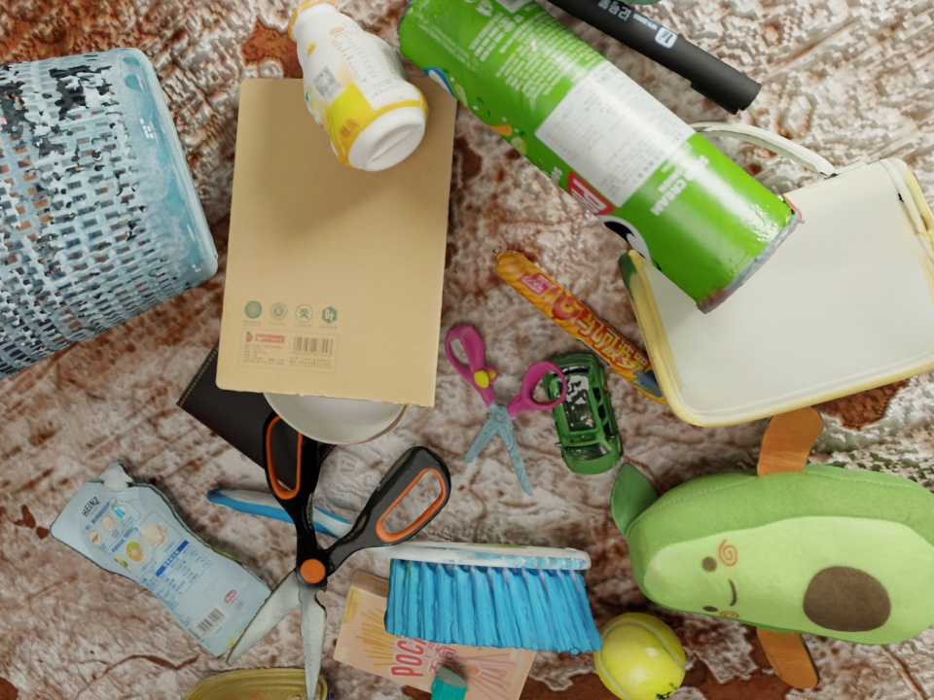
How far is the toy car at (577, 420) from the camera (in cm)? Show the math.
Opposite edges: (567, 353), (596, 474)
Physical size across the line of sight ~ 8.6 cm
Size in the image = sqrt((596 - 567)**2 + (474 - 353)**2) = 124 px
Focal length ~ 890 px
Depth = focal length * physical size / size in the image = 890 * 8.6 / 124 = 61.7 cm
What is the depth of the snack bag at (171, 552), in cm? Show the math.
Opposite edges: (77, 492), (252, 620)
Physical size across the line of sight ~ 18.8 cm
Size in the image = sqrt((252 - 77)**2 + (620 - 492)**2) = 217 px
Depth = focal length * physical size / size in the image = 890 * 18.8 / 217 = 77.1 cm
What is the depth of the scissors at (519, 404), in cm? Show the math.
Opposite edges: (444, 339), (564, 397)
Physical size across the line of sight ~ 9.3 cm
Size in the image = sqrt((564 - 444)**2 + (397 - 339)**2) = 133 px
Depth = focal length * physical size / size in the image = 890 * 9.3 / 133 = 62.2 cm
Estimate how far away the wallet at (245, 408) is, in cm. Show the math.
Opposite edges: (183, 391), (295, 477)
Physical size across the line of sight ~ 11.0 cm
Size in the image = sqrt((295 - 183)**2 + (477 - 391)**2) = 141 px
Depth = focal length * physical size / size in the image = 890 * 11.0 / 141 = 69.4 cm
